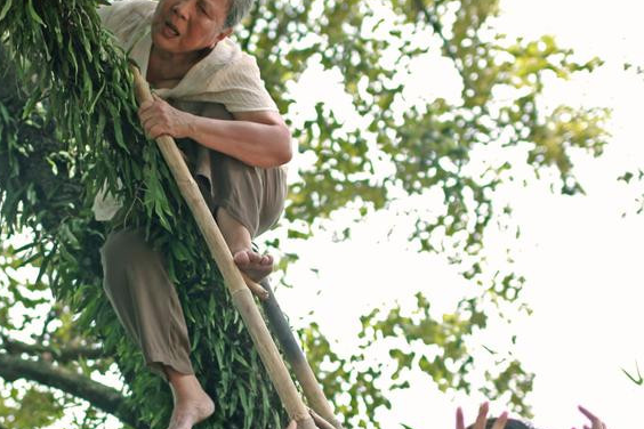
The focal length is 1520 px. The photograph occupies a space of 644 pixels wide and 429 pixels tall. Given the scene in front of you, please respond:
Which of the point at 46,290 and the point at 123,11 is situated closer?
the point at 123,11

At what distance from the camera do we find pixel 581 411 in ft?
9.22

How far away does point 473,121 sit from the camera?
8.97 metres

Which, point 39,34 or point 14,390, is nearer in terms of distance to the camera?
point 39,34

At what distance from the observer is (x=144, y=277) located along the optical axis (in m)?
4.14

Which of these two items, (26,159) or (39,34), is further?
(26,159)

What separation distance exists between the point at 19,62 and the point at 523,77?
5.56 m

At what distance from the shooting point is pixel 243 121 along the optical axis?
405 centimetres

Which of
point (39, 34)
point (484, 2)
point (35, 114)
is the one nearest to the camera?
point (39, 34)

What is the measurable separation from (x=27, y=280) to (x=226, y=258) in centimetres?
568

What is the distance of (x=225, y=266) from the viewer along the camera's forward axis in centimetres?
371

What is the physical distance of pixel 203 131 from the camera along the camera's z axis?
3.97m

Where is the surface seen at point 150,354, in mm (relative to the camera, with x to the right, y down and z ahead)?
(-462, 375, 4062)

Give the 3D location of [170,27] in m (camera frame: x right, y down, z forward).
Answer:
(-0.40, -0.50, 4.07)

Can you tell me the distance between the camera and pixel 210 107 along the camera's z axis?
412 centimetres

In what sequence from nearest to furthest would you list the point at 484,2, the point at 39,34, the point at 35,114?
the point at 39,34
the point at 35,114
the point at 484,2

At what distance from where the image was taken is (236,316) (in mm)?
4382

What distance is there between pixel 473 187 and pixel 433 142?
1.38ft

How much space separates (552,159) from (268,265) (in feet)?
17.3

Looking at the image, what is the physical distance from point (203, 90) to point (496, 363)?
5.21 meters

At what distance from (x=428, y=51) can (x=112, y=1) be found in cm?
489

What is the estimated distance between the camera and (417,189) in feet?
29.0

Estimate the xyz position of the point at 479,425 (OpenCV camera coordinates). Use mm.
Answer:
(251, 337, 2438)
